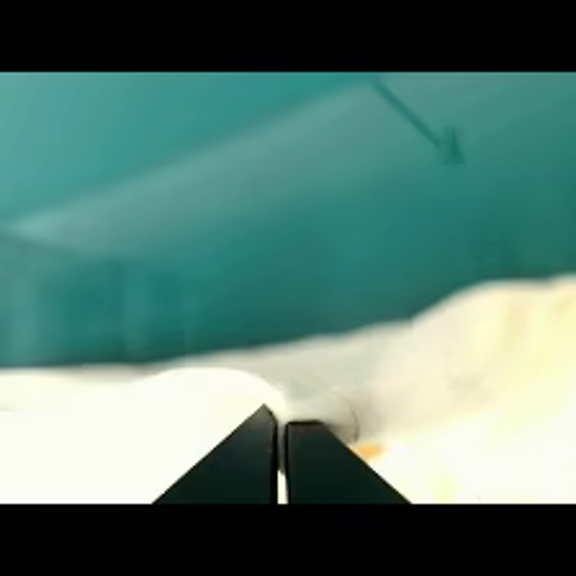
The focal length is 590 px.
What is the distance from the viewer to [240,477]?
4.65 inches

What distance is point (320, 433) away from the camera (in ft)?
0.452

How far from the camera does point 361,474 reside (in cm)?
11.7

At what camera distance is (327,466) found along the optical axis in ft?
0.395

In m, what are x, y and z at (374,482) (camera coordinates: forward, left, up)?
(0.114, -0.024, -0.031)

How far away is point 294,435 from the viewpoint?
13.9cm

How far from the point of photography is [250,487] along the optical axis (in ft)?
0.386

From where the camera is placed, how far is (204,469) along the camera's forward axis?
0.398 feet

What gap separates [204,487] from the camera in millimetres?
113

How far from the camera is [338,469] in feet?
0.391
